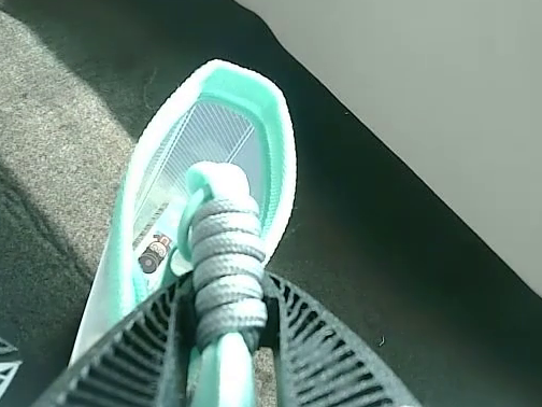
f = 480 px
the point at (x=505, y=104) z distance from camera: 0.339 metres
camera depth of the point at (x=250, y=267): 0.117 metres
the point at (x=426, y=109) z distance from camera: 0.381 metres
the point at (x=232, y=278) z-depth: 0.115 metres
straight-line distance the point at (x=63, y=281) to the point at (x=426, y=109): 0.291 metres
